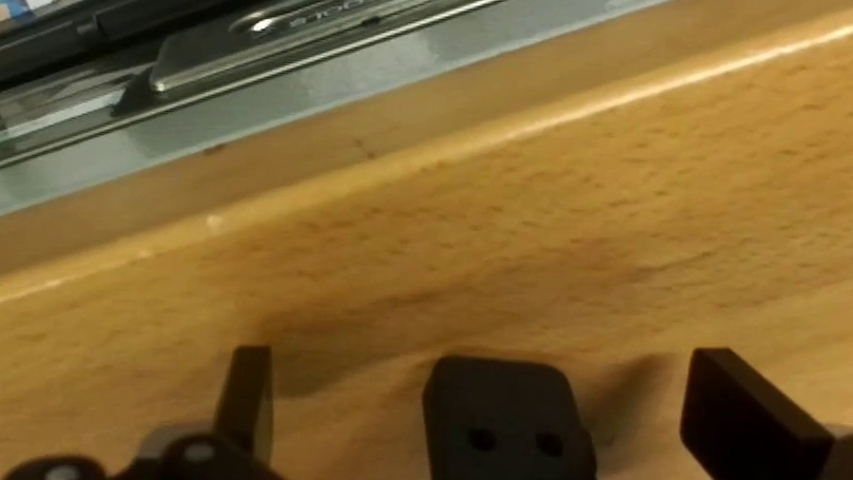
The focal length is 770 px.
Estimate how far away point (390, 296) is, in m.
0.159
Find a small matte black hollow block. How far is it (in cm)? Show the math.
Location: (507, 438)
Opposite edges: (429, 457), (592, 442)
Size in the image = sqrt((592 - 429)**2 + (457 - 442)**2) = 164 px
True size ~ 3.3 cm
Distance = focal length * true size / size in the image = 770 * 3.3 / 164 = 15.5 cm
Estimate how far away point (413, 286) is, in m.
0.158
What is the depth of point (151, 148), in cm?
19.0
